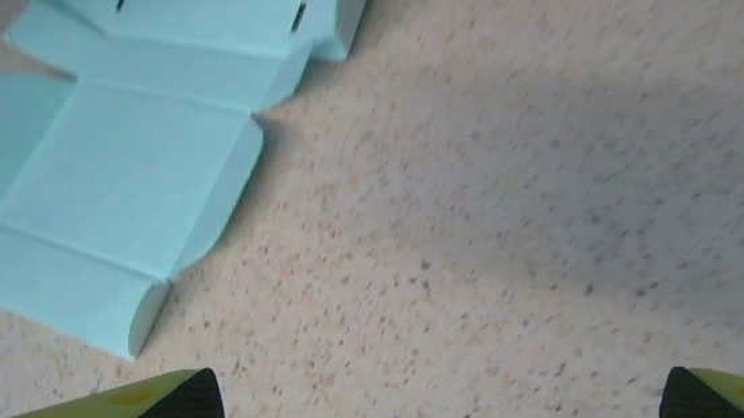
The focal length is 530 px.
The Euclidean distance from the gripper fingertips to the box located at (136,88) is 319 mm.
